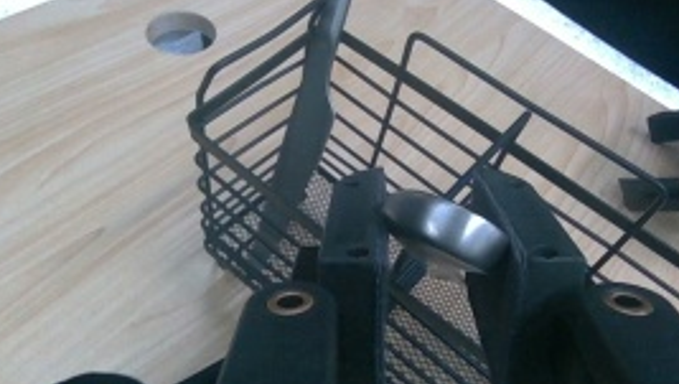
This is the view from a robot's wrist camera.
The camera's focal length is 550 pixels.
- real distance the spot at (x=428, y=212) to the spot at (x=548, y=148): 34.8 cm
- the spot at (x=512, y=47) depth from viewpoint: 46.0 cm
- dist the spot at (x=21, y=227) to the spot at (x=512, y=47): 38.0 cm
